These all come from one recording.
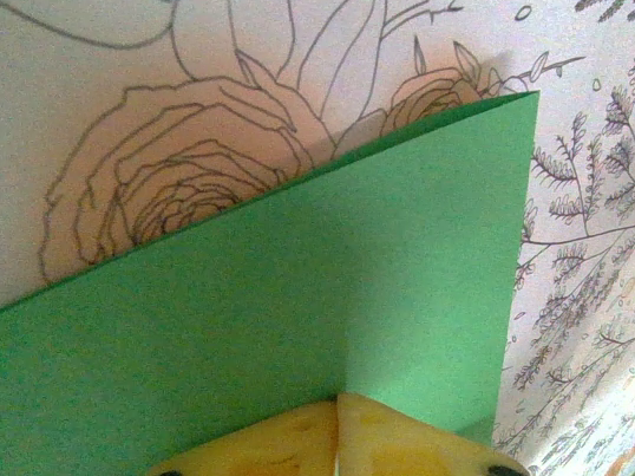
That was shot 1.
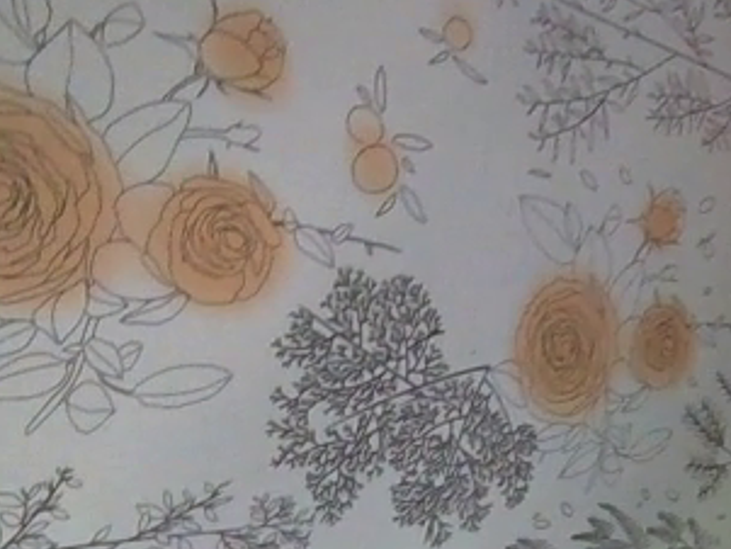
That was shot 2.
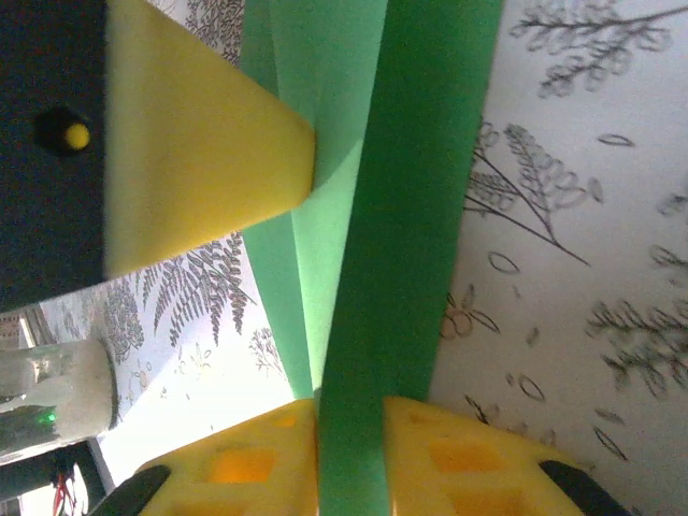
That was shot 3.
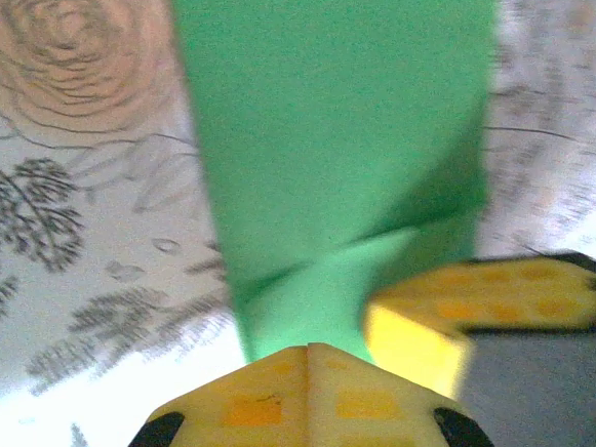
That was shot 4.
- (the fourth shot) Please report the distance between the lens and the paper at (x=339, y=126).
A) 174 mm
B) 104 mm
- B
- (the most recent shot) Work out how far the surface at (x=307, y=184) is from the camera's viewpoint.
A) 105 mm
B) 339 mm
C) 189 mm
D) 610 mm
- A
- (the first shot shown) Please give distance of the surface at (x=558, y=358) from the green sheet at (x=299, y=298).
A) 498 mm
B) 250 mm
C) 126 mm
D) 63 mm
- C
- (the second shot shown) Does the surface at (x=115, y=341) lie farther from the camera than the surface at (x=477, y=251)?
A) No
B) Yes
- A
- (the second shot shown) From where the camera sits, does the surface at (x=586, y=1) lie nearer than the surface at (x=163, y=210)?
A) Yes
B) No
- B
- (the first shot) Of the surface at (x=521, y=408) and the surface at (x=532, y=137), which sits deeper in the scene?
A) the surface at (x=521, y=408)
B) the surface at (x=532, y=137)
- A
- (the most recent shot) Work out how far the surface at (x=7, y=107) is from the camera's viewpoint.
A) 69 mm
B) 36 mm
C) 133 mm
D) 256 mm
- A
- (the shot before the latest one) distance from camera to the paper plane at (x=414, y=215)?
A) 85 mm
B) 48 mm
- A
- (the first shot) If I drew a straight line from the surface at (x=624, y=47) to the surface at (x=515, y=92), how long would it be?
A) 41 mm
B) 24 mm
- A
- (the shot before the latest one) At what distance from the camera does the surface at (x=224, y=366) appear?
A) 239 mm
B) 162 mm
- B
